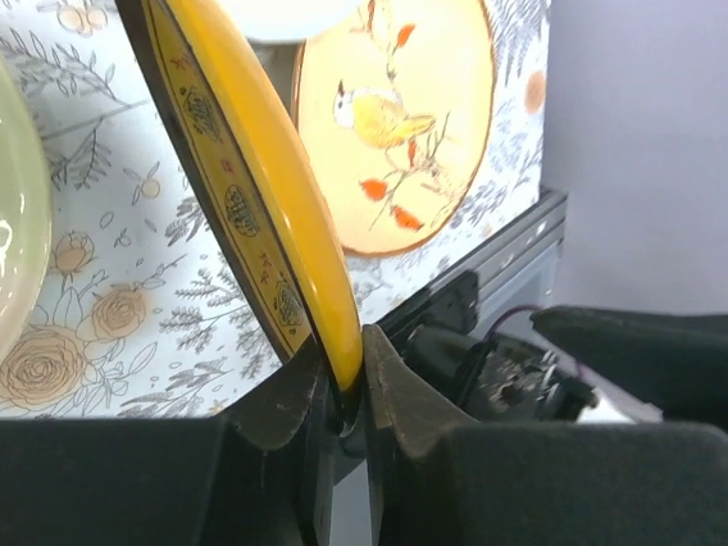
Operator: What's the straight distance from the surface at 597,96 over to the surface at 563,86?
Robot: 37 mm
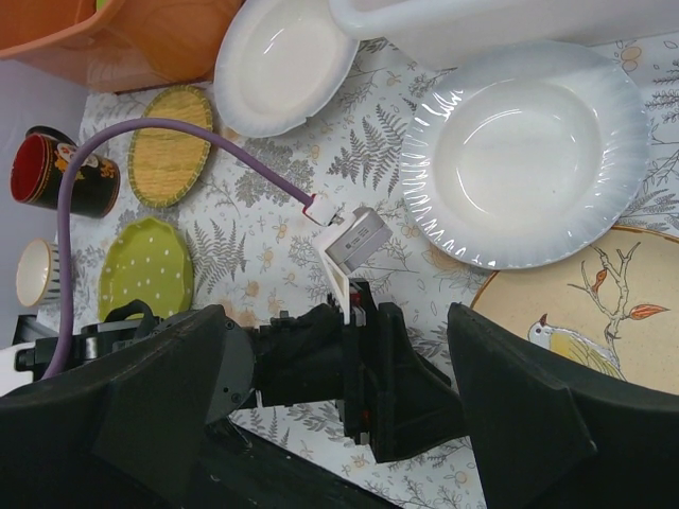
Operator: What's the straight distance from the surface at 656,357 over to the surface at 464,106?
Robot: 239 mm
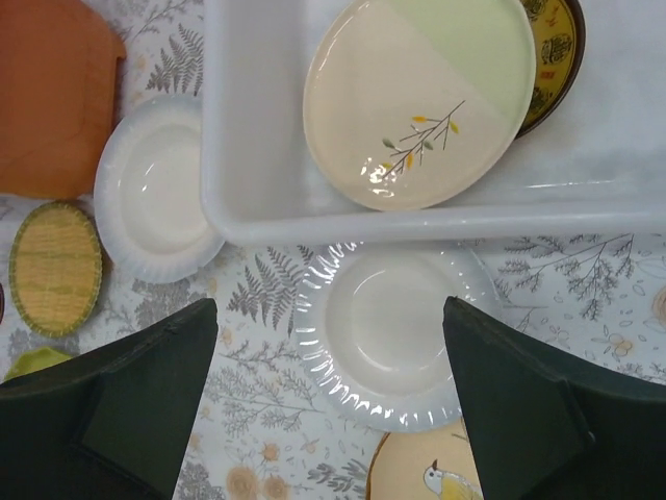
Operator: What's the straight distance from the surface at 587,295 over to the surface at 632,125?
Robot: 137 mm
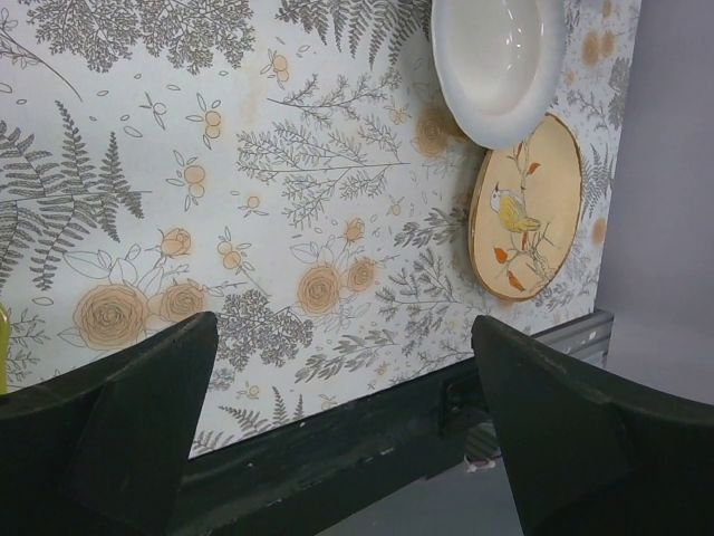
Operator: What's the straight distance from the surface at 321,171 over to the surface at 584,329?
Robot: 518 mm
